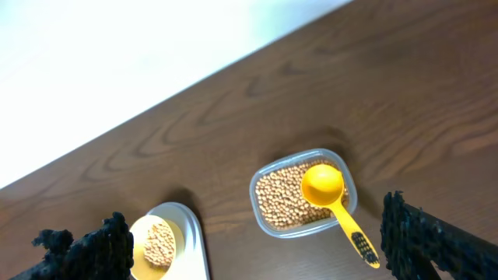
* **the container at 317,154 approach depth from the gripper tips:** 28.5 cm
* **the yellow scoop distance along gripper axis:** 26.3 cm
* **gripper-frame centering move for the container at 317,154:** 11.0 cm to the right, 11.9 cm down
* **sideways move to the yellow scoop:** 11.8 cm to the right
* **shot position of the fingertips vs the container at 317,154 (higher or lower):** lower
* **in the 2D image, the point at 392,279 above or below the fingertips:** below
